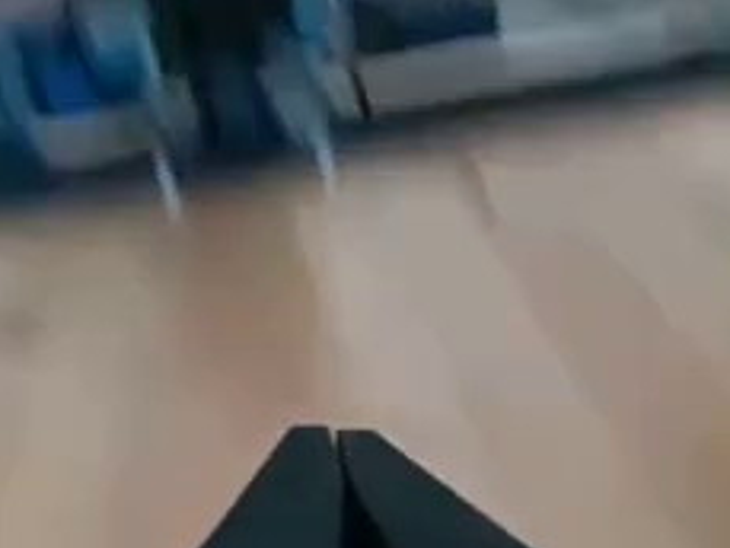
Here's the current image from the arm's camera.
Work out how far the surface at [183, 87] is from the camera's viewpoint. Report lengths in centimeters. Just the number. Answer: 69.7
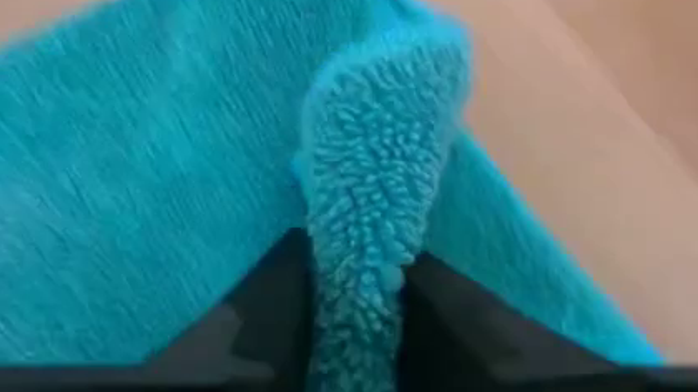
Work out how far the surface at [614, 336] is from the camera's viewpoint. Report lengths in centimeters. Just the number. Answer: 12.3
